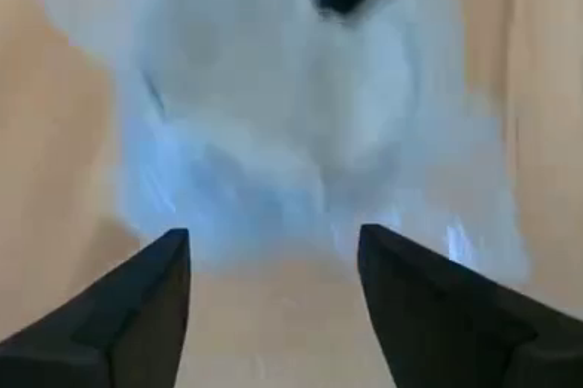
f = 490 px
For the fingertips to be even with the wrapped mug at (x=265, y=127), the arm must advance 0.16 m.
